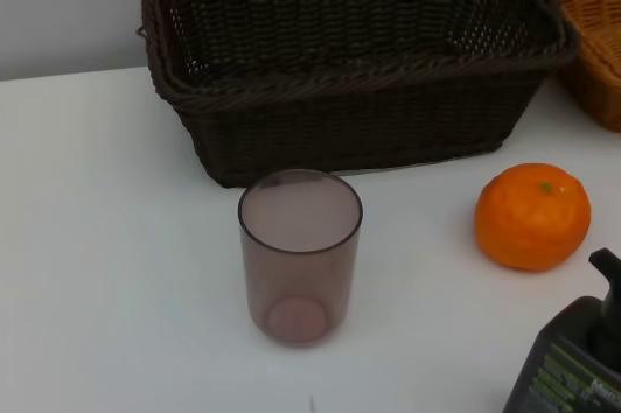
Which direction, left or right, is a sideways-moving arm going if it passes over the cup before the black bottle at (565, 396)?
right
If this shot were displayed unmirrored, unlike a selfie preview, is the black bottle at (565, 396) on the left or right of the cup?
right
